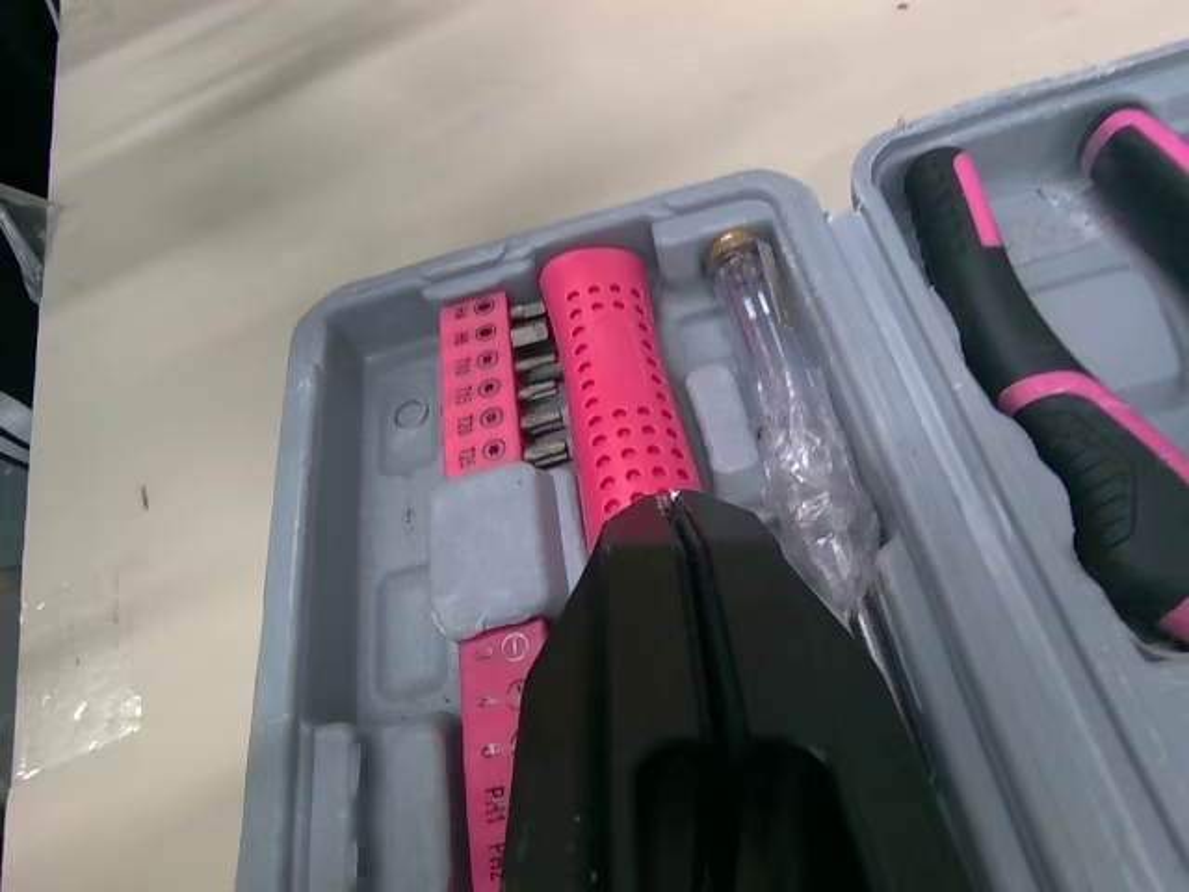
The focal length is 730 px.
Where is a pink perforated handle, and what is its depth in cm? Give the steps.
Position in the image: (634, 454)
Opposite edges: (567, 399), (665, 381)
Span in the image = √((665 − 567)² + (399 − 381)²) = 100 px
Physical span ≈ 1.9 cm
Distance from the camera = focal length × physical span ÷ span in the image = 730 × 1.9 ÷ 100 = 13.9 cm
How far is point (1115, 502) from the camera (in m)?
0.109
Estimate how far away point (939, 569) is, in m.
0.109
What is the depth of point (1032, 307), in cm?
13.0
